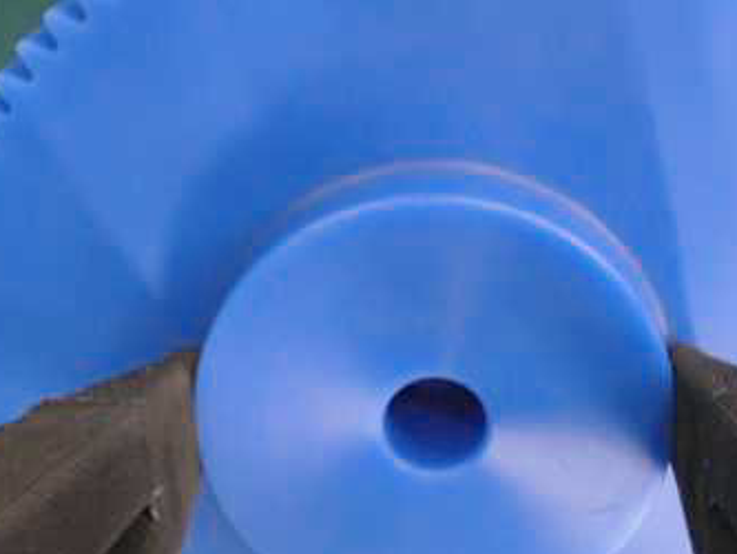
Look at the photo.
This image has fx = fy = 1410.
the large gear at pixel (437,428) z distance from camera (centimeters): 16.5
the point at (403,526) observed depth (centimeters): 16.3
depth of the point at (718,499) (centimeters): 13.8
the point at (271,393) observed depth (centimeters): 15.8
